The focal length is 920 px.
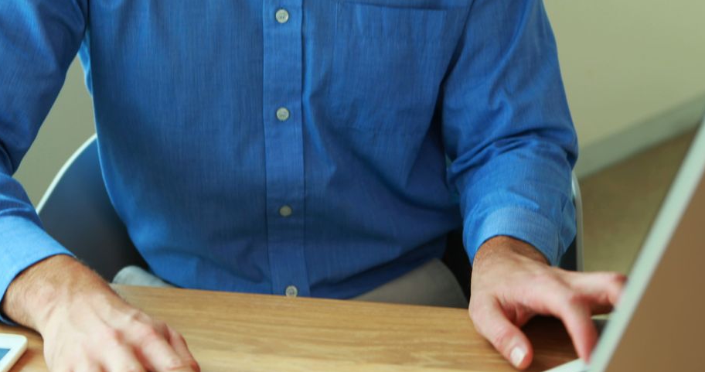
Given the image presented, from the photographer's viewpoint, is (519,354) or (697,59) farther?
(697,59)

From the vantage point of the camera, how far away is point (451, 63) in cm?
121

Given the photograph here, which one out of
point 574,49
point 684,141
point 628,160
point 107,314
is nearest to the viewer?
point 684,141

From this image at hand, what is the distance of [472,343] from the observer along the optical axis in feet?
2.63

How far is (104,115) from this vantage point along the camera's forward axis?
1152 mm

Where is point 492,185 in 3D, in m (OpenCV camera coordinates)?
(0.17, 0.00, 1.09)

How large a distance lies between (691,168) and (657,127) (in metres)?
3.22

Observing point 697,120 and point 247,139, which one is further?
point 247,139

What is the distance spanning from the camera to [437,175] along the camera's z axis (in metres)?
1.27

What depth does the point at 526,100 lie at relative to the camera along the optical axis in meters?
1.16

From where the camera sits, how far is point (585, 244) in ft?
9.50

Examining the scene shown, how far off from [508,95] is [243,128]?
335 mm

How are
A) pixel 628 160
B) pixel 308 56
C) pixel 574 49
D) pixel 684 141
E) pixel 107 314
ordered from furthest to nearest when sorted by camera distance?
pixel 628 160 → pixel 574 49 → pixel 308 56 → pixel 107 314 → pixel 684 141

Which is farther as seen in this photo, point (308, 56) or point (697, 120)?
point (308, 56)

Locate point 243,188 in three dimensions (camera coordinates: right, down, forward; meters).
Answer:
(-0.14, 0.00, 1.16)

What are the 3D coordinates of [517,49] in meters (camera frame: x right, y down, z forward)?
(0.21, -0.17, 1.17)

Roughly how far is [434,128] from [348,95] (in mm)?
169

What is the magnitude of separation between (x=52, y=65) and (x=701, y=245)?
87 centimetres

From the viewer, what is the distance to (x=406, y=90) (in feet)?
3.88

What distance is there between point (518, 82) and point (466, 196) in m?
0.16

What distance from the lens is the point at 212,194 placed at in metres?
1.17

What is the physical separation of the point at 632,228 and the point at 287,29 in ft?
6.72

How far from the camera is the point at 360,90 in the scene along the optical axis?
3.80 feet
